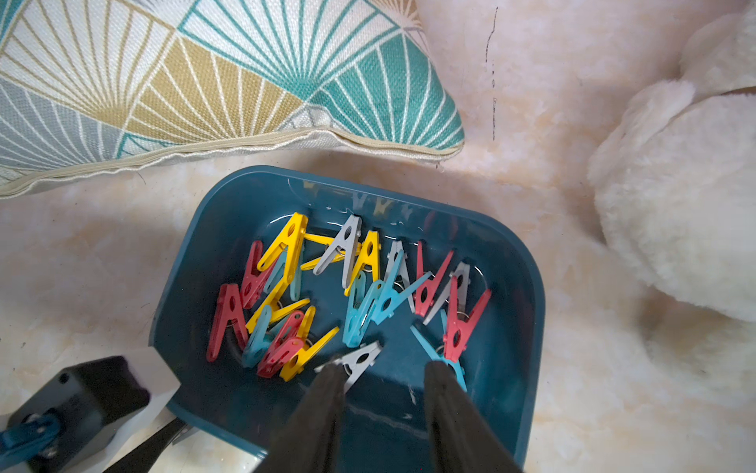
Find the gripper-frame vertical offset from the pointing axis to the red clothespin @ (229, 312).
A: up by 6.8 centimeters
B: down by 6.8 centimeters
B: down by 6.8 centimeters

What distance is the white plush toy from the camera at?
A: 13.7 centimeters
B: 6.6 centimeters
A: 13.7 centimeters

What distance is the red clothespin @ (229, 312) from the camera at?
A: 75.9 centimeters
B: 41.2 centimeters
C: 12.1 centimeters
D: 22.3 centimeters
D: 22.3 centimeters

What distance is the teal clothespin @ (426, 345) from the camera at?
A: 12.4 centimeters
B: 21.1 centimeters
B: 21.1 centimeters

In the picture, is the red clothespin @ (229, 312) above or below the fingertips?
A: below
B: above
B: above

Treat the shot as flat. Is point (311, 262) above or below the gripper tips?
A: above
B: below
A: above

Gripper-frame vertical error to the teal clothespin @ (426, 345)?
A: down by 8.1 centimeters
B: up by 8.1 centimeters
A: down by 8.1 centimeters

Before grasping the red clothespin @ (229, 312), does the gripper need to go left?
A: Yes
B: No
A: Yes

